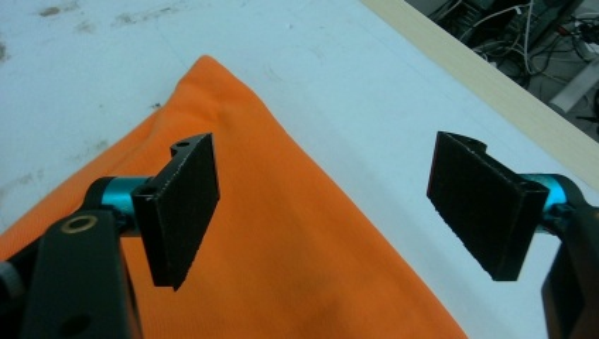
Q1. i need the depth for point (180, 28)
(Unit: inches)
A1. 11.8 in

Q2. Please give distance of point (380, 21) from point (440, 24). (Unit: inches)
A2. 48.3 in

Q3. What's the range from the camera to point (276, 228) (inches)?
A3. 7.9 in

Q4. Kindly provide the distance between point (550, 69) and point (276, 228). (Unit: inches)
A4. 65.7 in

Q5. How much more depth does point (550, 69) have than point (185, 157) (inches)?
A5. 49.3 in

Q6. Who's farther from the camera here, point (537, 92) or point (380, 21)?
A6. point (537, 92)

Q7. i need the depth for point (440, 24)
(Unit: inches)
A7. 52.3 in

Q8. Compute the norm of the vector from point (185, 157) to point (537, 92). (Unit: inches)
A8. 62.3 in

